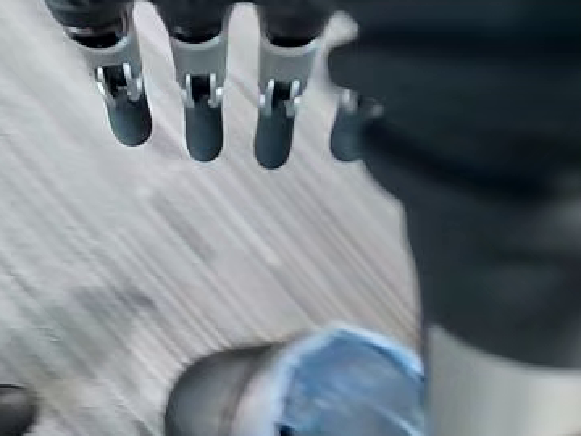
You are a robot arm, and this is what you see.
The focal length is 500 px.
[request] I need to know if point (296, 58) is closer than 19cm to the camera. Return a boolean.
[reply] true
[request] Need to know the nearer one: point (0, 393) or point (280, 155).
[reply] point (280, 155)
[request] For this image, is the camera closer to point (225, 423) or not, when compared with point (200, 142)? Return a boolean.
[reply] false
[request] Which is farther away in this picture, point (530, 162) or point (16, 318)?
[reply] point (16, 318)
